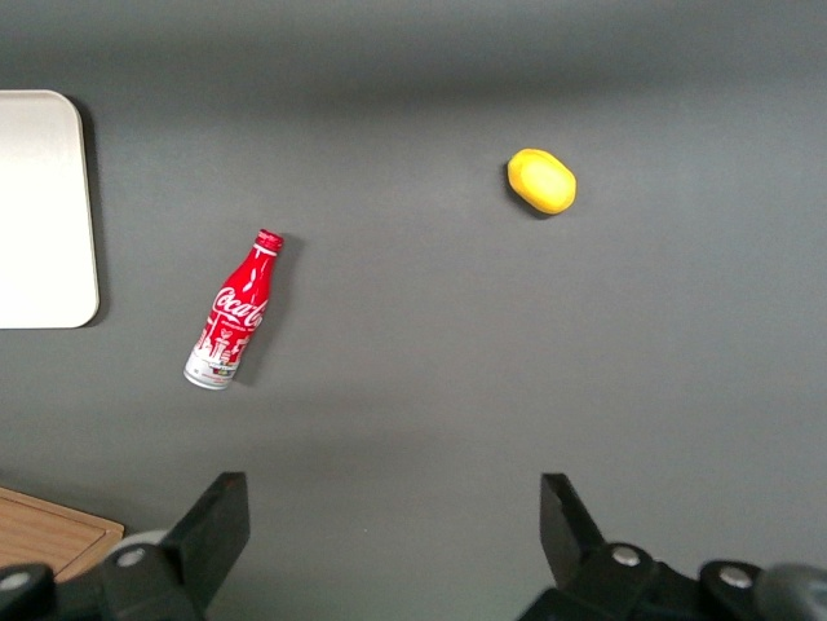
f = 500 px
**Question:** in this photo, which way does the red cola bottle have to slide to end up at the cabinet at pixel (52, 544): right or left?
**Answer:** left

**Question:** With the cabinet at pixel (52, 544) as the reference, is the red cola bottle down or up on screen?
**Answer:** up

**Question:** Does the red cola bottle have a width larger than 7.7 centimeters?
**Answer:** no

